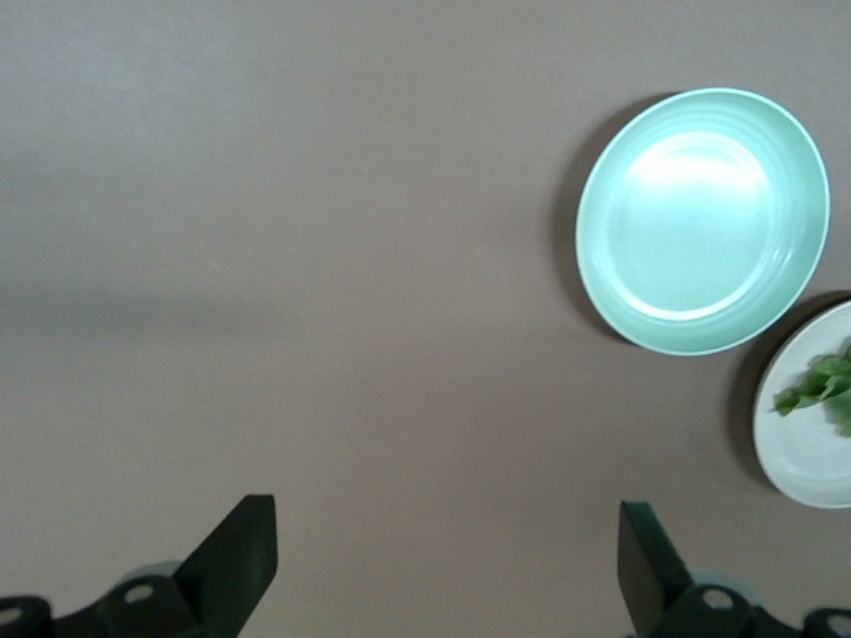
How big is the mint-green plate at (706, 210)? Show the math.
True size: about 19.7 cm
Edge pixels: (703, 89), (703, 353)
Size in the image = 353 - 89 = 264 px
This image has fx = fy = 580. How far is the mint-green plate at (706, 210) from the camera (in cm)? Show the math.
Distance from the camera = focal length * true size / size in the image = 580 * 19.7 / 264 = 43.3 cm
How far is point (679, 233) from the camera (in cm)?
45.1
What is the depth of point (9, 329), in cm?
40.8
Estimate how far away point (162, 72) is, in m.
0.376
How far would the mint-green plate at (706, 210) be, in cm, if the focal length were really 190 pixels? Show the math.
Distance from the camera = focal length * true size / size in the image = 190 * 19.7 / 264 = 14.2 cm
